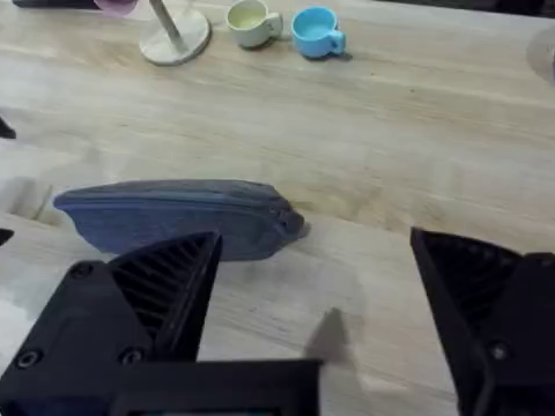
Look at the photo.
Roughly how far is the spot at pixel (103, 220) from the spot at pixel (311, 255) in the actual scene?
19.9 cm
Judging from the image, how far is the spot at pixel (308, 276) from the spot at pixel (44, 140)?
39.5 cm
Camera-to-spot at pixel (308, 276) range?
42.1 cm
Work out how far the spot at pixel (103, 220) is from the camera's viewpoint.
40.4 cm
What distance separates the spot at pixel (44, 140) from the camera?
57.1 cm
What's the z-distance of the spot at pixel (47, 103) from the camera?
59.7 cm
